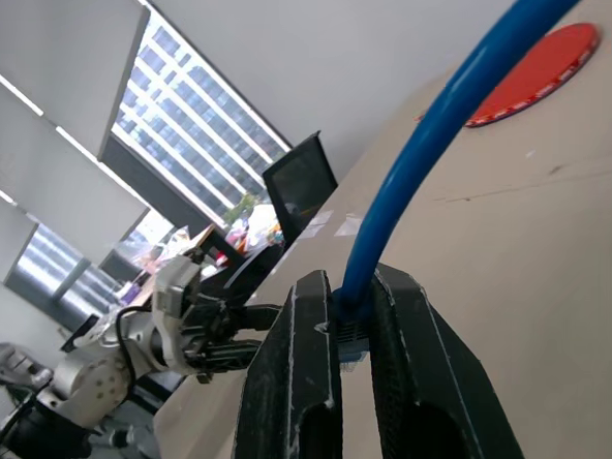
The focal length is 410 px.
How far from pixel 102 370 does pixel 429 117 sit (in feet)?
1.32

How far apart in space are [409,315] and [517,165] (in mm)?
329

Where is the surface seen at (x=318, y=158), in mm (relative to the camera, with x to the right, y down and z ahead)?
(32, -171, 991)

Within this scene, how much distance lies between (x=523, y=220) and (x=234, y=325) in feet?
0.84

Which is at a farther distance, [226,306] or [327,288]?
[226,306]

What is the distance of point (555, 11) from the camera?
0.183 feet

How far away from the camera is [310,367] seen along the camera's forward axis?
6.1cm

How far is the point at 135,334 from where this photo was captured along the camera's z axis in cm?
38.6

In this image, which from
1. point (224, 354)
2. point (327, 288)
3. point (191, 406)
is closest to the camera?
point (327, 288)

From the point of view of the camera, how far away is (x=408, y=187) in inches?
2.63

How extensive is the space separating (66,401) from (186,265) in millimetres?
163

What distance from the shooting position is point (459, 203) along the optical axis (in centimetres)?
37.5

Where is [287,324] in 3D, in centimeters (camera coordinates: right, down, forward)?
(-0.3, 1.6, 7.1)

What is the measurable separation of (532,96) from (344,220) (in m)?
0.26

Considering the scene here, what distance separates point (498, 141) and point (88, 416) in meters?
0.47

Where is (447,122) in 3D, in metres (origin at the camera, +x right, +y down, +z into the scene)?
(0.022, -0.016, 0.062)

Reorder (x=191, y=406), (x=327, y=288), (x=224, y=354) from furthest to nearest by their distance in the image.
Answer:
1. (x=191, y=406)
2. (x=224, y=354)
3. (x=327, y=288)

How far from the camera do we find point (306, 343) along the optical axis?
0.07 m

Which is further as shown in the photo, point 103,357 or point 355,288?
point 103,357

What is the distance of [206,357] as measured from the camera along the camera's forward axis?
34.5 centimetres

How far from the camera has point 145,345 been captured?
0.38m

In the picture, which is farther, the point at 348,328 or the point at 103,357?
the point at 103,357

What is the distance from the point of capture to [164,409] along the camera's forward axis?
0.55 m
